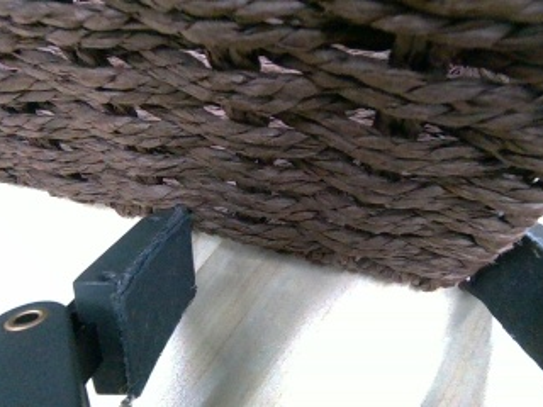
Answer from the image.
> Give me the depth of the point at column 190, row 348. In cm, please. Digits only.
9.3
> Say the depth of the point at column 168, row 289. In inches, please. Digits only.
3.1
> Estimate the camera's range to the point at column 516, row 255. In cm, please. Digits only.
7.1
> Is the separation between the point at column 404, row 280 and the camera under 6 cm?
nope
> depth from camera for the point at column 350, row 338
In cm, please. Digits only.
9.6
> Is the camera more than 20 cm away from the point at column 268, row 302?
nope
